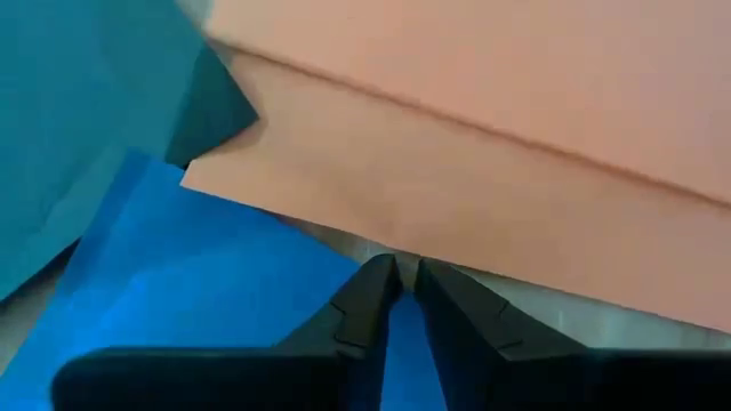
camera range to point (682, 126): 12 cm
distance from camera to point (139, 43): 11 cm
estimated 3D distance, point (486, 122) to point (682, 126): 6 cm
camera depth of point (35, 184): 11 cm
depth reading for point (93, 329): 10 cm
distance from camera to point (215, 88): 11 cm
